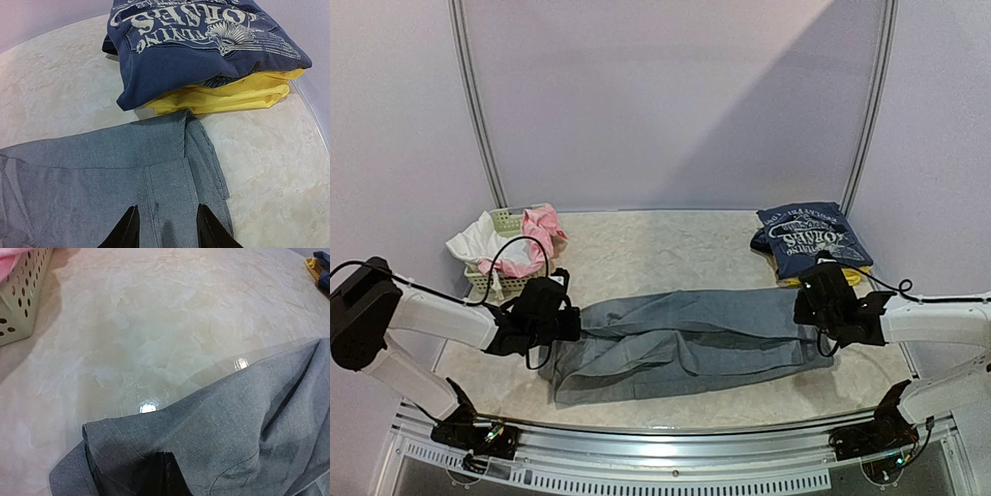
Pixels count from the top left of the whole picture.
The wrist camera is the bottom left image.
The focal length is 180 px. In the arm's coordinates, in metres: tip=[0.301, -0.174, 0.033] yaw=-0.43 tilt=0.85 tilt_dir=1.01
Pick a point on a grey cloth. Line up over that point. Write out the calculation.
Grey cloth: at (232, 418)
Where the gripper would land: (157, 455)
Gap right in the image ≈ 0.046 m
Gap up in the image ≈ 0.024 m
Image right, in the arm's axes = (cos(yaw), sin(yaw)) = (cos(-0.43), sin(-0.43)) = (0.909, -0.417)
Image up, in the arm's axes = (-sin(yaw), cos(yaw)) = (0.417, 0.909)
Move = gap right * image right + gap up * image up = 0.046 * (0.909, -0.417) + 0.024 * (0.417, 0.909) = (0.052, 0.003) m
Target = tip + move = (0.301, -0.174) + (0.052, 0.003) = (0.353, -0.171) m
Distance to move = sqrt(0.052^2 + 0.003^2) = 0.052 m
Lined up already (within 0.02 m)? 0.052 >= 0.02, so no
